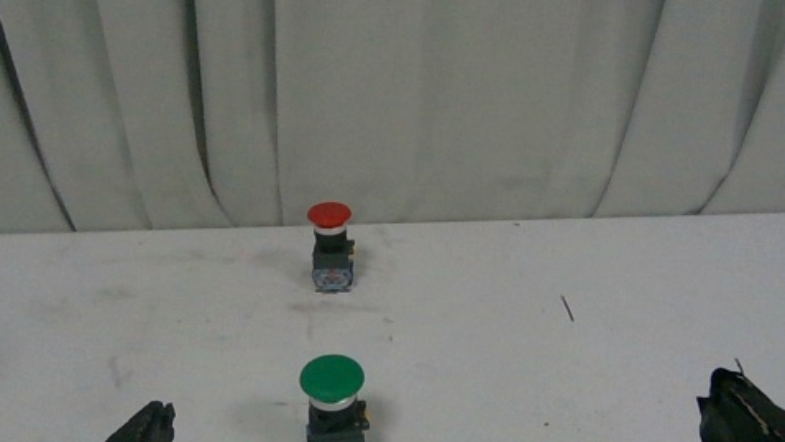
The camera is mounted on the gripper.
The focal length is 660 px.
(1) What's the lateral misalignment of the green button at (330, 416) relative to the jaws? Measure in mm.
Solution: 27 mm to the left.
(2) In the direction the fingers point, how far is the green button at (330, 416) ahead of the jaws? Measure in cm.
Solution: ~22.5 cm.
